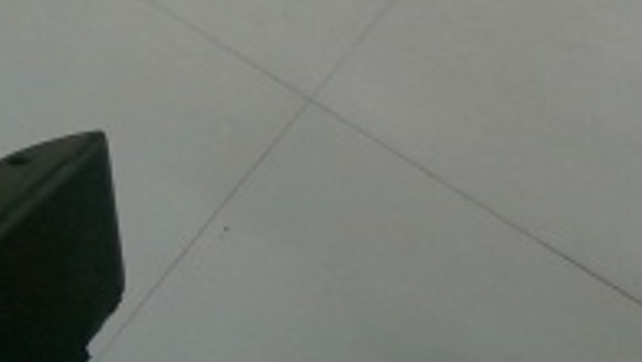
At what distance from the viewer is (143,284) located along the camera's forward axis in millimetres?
199

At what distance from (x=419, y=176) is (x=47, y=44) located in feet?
0.417

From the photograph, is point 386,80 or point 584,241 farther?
point 386,80

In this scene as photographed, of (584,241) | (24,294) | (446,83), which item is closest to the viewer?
(24,294)

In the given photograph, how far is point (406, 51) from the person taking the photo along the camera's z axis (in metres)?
0.209

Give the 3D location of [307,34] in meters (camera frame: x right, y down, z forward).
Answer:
(-0.004, -0.045, 0.218)

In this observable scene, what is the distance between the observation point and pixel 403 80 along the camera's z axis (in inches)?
8.13

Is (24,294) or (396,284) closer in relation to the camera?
(24,294)

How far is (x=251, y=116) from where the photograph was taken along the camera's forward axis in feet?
0.693

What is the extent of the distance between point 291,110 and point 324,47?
0.023 meters

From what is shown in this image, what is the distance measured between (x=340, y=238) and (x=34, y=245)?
0.404ft

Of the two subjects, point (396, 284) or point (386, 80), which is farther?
point (386, 80)

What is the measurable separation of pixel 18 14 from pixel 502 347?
0.184 meters

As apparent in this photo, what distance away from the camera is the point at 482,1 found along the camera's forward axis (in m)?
0.211

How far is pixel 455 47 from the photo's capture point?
20.7cm

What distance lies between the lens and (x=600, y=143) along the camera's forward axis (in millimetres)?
188

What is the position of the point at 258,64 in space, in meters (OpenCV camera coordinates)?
(-0.018, -0.036, 0.217)

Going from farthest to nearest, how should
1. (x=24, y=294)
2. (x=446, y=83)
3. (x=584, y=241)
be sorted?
(x=446, y=83)
(x=584, y=241)
(x=24, y=294)

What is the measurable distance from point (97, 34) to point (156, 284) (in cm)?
8.6

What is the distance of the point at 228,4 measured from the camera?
22.8cm

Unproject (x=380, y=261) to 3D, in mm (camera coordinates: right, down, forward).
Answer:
(16, 21, 188)

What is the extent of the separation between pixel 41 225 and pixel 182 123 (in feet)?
0.462

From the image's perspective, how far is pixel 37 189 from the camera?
3.01 inches
